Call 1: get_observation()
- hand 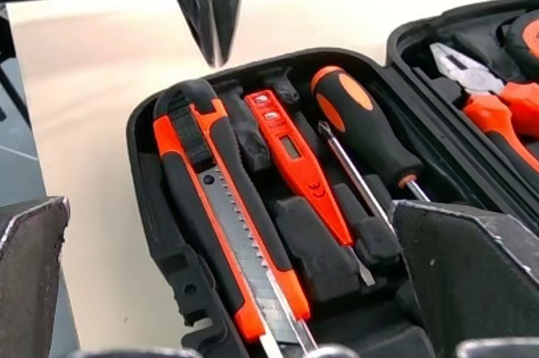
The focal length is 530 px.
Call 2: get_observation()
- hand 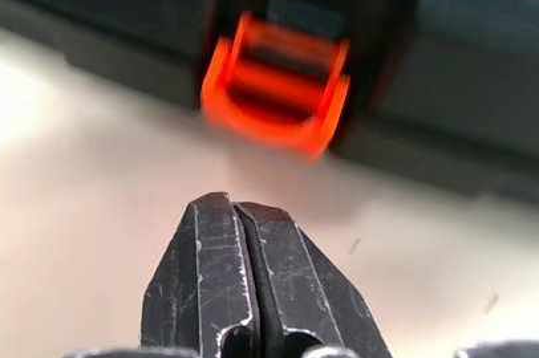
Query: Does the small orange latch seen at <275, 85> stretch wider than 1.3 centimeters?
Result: yes
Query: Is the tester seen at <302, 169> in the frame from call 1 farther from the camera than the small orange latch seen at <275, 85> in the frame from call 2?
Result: yes
